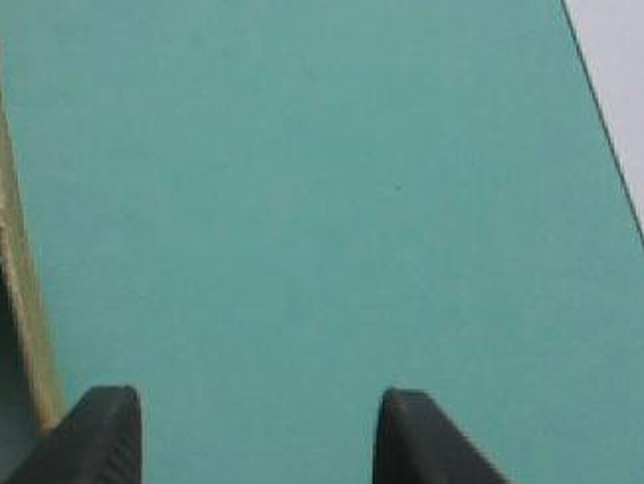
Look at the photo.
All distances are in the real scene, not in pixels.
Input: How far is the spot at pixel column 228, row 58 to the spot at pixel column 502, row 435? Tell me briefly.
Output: Roughly 8.3 inches in a straight line.
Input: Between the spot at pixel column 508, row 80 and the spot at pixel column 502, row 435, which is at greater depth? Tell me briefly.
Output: Farther: the spot at pixel column 508, row 80
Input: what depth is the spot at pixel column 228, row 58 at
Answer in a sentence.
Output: It's about 18.4 inches away.
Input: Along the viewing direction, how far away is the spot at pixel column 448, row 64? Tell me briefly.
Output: Roughly 19.5 inches from the viewpoint.
